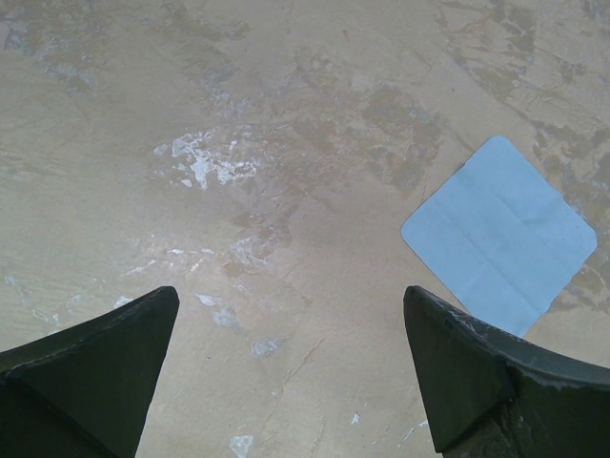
Find the left/right offset of the light blue cloth located at x=500, y=238 relative to the tips of the gripper. In centimeters, please. Answer in JSON. Positive means right.
Answer:
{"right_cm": 17.2}
Would moving the gripper 6 cm in its pointing direction leave it still before the light blue cloth located at x=500, y=238? Answer in JSON.
Answer:
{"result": true}
